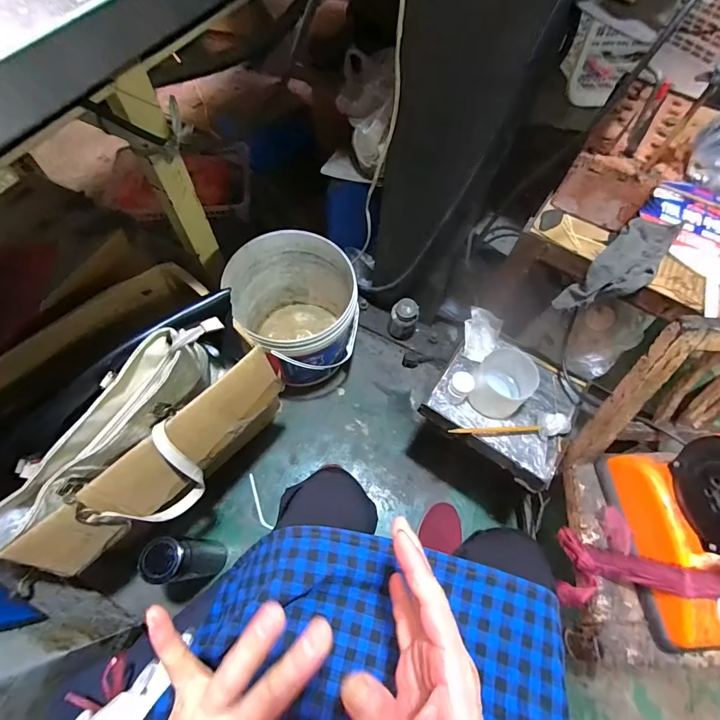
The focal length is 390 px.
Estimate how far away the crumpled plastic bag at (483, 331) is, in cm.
69.2
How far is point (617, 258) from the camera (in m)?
0.505
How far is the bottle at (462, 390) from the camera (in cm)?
62.6
